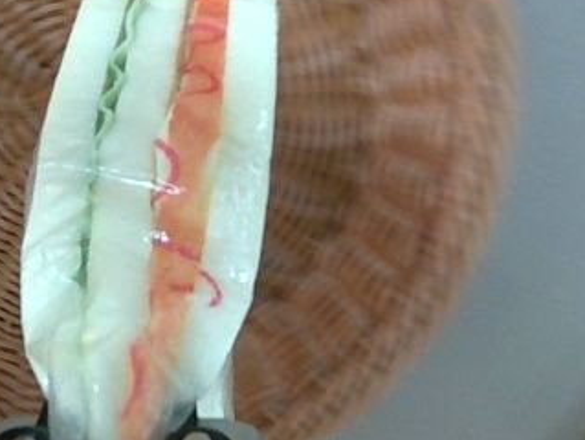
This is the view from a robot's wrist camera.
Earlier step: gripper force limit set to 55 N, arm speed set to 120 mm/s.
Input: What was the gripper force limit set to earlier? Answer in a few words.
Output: 55 N
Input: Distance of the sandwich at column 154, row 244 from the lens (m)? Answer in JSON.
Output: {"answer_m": 0.136}
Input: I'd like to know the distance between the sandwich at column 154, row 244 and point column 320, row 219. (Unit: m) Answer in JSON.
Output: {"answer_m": 0.154}
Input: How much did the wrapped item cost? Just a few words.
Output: Can't tell from the photo
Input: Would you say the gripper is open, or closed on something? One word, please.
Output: Closed
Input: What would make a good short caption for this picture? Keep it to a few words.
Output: Wrapped sandwich above a wicker basket
